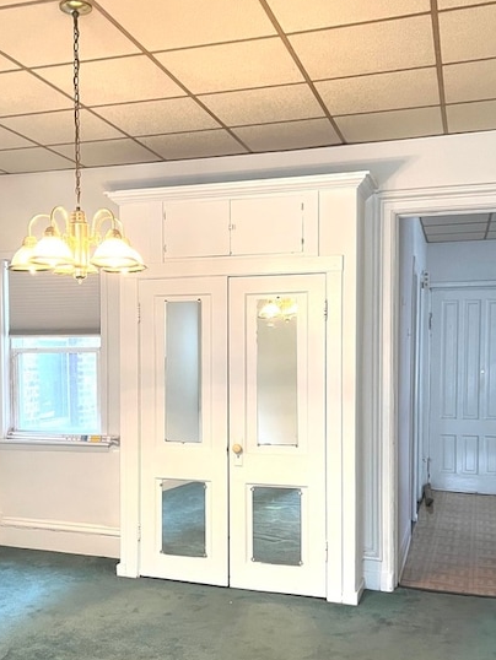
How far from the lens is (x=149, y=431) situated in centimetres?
470

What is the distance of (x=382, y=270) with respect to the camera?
4.65 m

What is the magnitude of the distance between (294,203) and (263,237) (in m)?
0.28

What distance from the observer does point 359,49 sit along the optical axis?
3270 millimetres

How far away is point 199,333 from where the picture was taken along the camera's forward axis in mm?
4635

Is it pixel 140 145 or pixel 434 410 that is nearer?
pixel 140 145

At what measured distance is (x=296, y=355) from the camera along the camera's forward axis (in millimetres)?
4440

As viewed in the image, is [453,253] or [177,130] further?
[453,253]

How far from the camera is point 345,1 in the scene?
2835 mm

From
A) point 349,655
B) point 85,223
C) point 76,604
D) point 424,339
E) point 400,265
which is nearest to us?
point 85,223

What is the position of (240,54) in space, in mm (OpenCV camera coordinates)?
(-41, -1220, 3289)

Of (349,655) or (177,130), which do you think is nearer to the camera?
(349,655)

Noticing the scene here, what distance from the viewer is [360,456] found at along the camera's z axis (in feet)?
14.6

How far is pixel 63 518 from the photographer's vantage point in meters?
5.25

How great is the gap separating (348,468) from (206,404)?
3.24ft

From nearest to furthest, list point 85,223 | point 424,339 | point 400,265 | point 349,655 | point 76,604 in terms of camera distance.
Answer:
point 85,223
point 349,655
point 76,604
point 400,265
point 424,339

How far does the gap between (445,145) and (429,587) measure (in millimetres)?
2803

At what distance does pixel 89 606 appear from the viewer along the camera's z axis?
4.10 meters

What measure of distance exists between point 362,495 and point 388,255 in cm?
153

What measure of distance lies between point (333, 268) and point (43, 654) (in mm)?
2690

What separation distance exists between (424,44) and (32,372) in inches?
146

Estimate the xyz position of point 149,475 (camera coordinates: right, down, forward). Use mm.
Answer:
(-663, 977, 4689)

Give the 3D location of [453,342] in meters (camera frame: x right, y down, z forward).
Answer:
(2.31, 0.16, 8.21)
